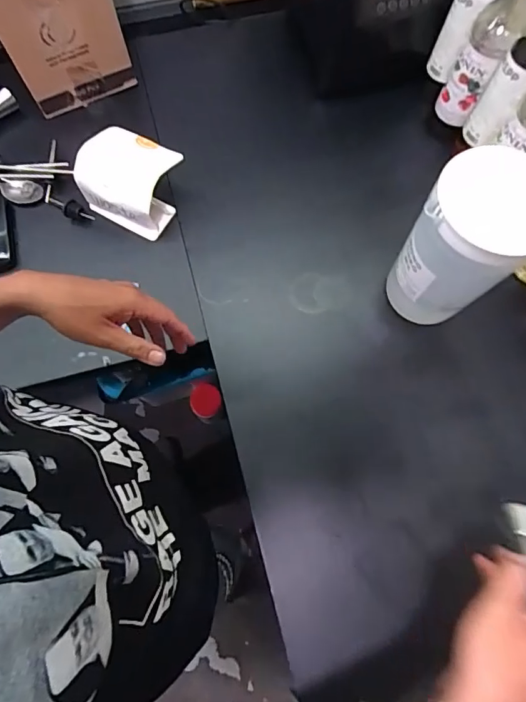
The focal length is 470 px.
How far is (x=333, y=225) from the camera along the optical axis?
709 mm

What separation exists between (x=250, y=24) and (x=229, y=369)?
66.3cm

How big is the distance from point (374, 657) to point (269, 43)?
94.4 centimetres

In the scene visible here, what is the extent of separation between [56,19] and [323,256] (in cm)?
51.1

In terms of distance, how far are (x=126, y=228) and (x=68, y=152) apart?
0.23 m

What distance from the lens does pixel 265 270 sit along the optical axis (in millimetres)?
703

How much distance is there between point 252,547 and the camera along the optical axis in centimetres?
145.2

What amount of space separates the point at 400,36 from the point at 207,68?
34.4 cm

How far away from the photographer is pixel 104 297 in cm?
44.6

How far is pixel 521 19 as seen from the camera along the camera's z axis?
0.58 meters

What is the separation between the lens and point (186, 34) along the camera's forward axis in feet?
2.67

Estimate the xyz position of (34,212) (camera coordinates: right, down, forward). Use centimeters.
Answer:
(-35.9, -22.0, 70.0)

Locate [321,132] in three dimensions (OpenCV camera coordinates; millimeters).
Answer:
(102, -384, 786)

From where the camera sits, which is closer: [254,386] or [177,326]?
[177,326]

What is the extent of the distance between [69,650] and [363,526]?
1.328 feet

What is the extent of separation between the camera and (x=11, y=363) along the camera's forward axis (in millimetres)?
599

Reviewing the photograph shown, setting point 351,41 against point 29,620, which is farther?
point 351,41

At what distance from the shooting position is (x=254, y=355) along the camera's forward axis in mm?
666

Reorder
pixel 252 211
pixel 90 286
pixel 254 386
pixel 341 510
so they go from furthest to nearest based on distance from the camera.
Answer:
pixel 252 211 > pixel 254 386 > pixel 341 510 > pixel 90 286

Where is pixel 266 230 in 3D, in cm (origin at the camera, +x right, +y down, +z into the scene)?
(0.5, -19.2, 71.7)

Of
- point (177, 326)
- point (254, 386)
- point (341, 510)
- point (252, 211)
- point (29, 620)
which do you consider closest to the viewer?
point (29, 620)

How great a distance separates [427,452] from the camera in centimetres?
62.0

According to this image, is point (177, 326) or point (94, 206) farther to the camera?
point (94, 206)
